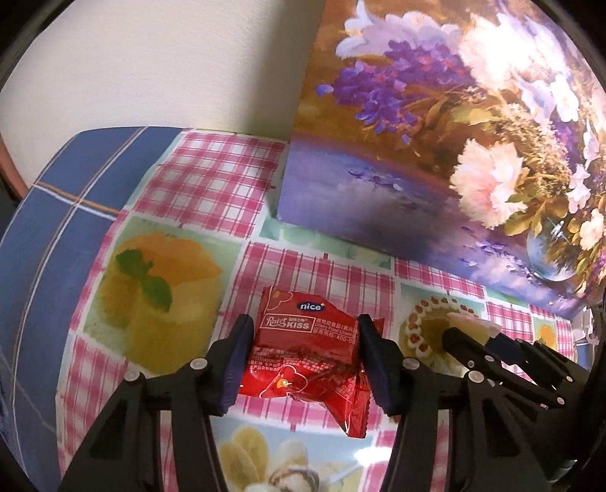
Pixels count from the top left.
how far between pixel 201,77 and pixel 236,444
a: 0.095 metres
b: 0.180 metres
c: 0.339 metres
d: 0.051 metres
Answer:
c: 0.339 metres
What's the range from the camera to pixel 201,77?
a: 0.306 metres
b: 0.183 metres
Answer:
b: 0.183 metres
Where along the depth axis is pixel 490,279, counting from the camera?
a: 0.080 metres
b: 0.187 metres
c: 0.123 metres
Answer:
b: 0.187 metres
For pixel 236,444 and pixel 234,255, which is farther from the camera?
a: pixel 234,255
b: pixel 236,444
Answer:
a: pixel 234,255
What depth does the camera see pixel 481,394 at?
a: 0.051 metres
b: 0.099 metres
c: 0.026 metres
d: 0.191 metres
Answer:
a: 0.051 metres
